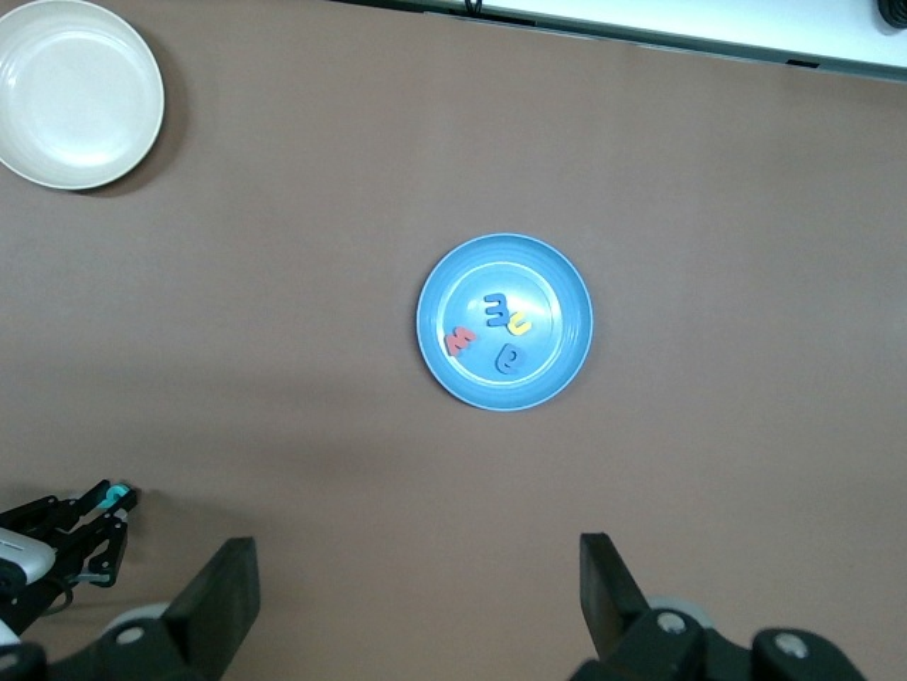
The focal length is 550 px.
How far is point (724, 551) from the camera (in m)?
0.654
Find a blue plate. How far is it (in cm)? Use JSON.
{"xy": [505, 305], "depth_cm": 62.9}
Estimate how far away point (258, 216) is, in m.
0.616
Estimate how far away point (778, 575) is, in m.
0.658
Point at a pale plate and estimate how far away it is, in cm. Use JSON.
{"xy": [80, 77], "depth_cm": 59.8}
